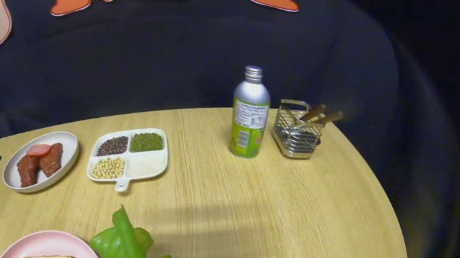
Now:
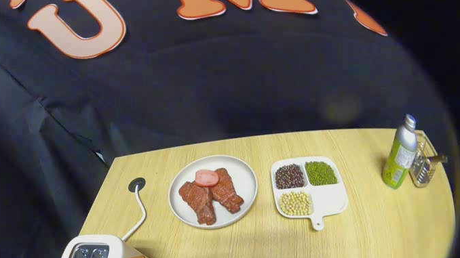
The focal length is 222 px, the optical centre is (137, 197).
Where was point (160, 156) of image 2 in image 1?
[21, 137]
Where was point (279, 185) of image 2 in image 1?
[99, 153]
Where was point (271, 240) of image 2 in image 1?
[76, 203]
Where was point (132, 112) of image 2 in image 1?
[11, 100]
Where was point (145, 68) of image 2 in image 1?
[21, 59]
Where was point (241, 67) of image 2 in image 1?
[97, 53]
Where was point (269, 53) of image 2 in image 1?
[124, 37]
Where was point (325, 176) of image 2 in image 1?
[149, 144]
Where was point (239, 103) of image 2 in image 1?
[95, 87]
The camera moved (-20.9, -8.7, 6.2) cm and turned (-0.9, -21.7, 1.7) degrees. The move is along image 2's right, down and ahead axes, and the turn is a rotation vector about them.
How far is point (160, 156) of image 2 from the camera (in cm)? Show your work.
In image 1: (21, 137)
Lens distortion: too large to triangulate
Depth by eye ≈ 69.8 cm
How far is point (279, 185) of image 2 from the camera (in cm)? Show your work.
In image 1: (99, 153)
Lens distortion: too large to triangulate
Depth by eye ≈ 40.5 cm
